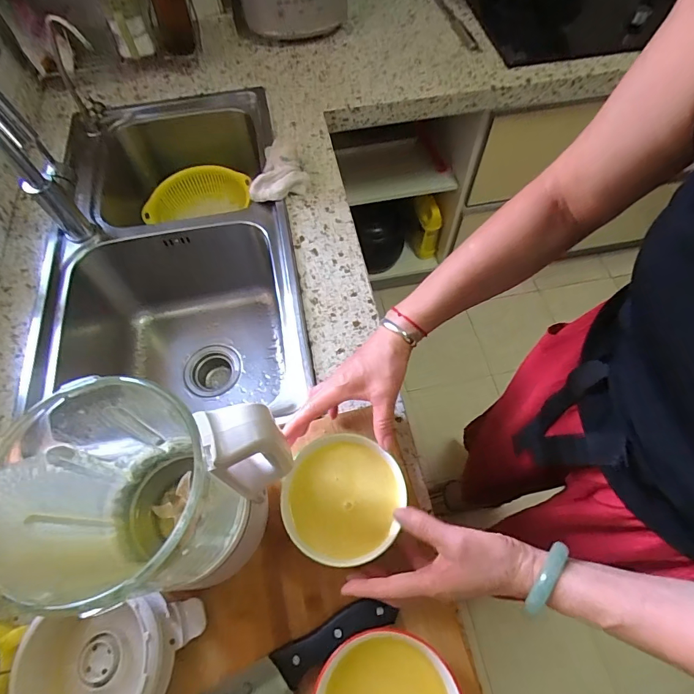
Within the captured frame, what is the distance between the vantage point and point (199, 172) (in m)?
0.897

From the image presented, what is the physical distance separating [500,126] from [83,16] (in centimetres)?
90.5

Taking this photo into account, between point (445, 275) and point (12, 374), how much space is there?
1.981 feet

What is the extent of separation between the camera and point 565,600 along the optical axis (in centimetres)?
31.4

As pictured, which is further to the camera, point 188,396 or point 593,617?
point 188,396

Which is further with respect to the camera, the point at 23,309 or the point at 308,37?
the point at 308,37

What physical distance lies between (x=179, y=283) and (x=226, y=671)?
0.634 metres

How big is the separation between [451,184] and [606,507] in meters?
0.983

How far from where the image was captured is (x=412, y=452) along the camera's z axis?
0.514 m

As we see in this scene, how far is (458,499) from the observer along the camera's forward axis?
118.2 cm

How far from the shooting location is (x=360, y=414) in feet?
1.668

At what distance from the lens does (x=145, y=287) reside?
30.86 inches

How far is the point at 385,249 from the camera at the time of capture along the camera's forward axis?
136.8 cm

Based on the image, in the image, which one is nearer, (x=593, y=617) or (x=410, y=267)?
(x=593, y=617)

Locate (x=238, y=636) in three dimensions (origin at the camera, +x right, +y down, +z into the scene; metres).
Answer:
(-0.108, 0.289, 0.407)

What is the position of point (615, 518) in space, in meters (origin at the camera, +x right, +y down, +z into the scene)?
(0.272, 0.174, 0.414)

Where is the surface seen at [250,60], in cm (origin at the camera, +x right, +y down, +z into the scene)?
(-21.4, -63.5, 90.5)

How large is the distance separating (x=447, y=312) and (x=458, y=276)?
0.038 m

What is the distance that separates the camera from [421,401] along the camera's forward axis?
1412 millimetres

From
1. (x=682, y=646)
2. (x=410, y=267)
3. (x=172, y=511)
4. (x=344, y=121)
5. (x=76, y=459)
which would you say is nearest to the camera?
(x=682, y=646)

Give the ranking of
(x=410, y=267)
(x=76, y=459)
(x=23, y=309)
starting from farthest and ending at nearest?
1. (x=410, y=267)
2. (x=23, y=309)
3. (x=76, y=459)

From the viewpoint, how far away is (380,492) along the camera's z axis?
426 mm

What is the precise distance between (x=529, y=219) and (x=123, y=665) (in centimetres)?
58.1
